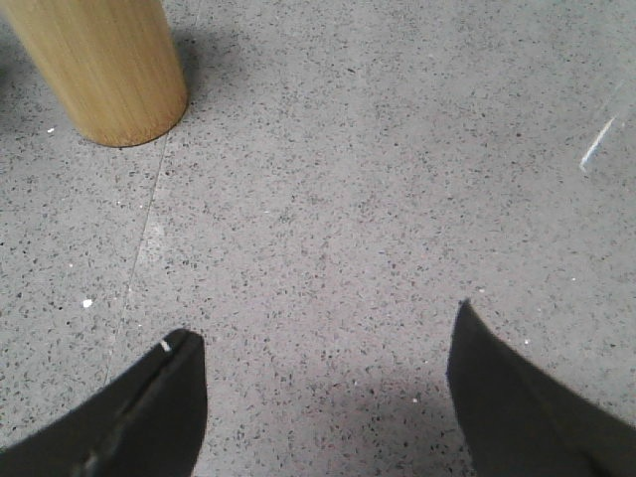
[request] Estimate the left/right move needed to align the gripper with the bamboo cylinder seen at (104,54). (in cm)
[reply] 11.6 centimetres to the left.
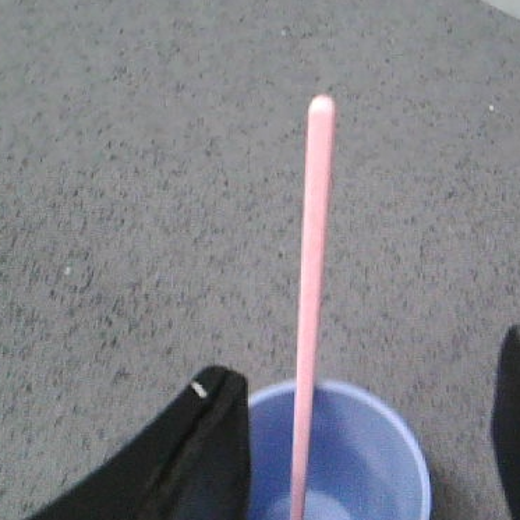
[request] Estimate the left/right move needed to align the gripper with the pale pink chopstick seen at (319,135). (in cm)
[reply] 1.1 centimetres to the left.
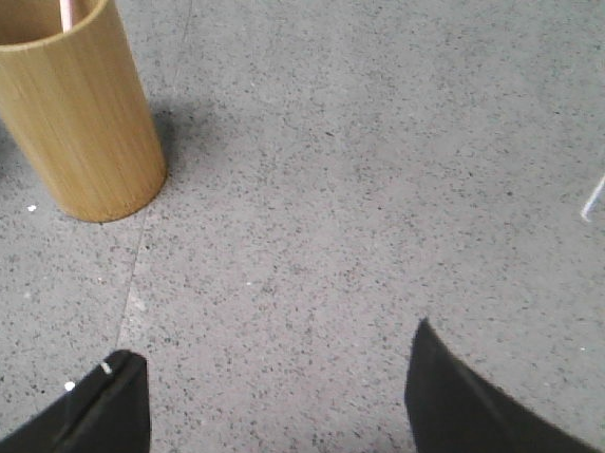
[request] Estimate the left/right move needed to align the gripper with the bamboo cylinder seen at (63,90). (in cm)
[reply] 10.3 centimetres to the left.
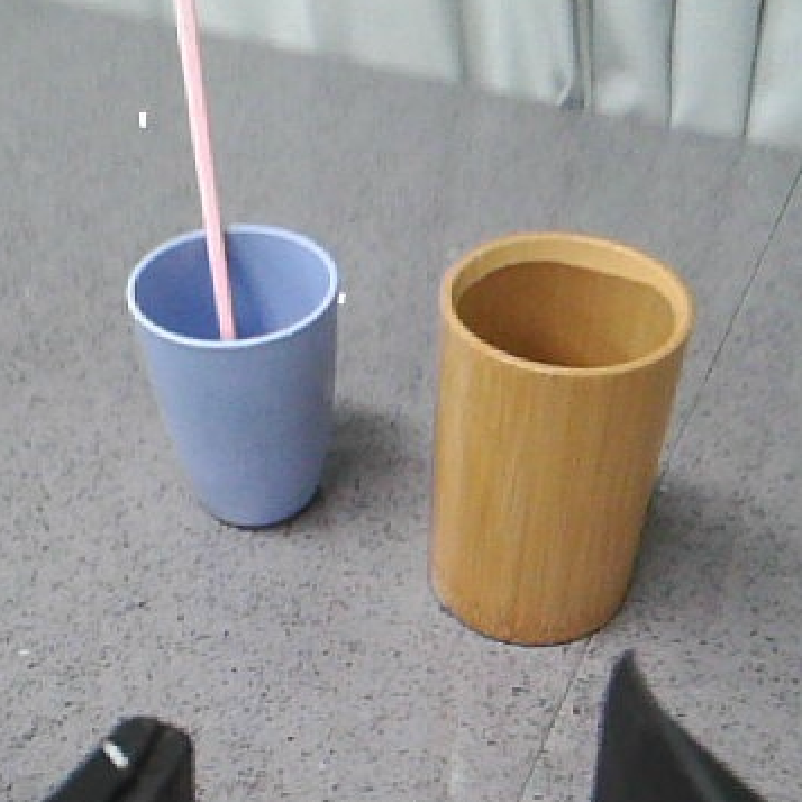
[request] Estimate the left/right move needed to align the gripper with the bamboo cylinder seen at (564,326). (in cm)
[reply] 6.7 centimetres to the right.
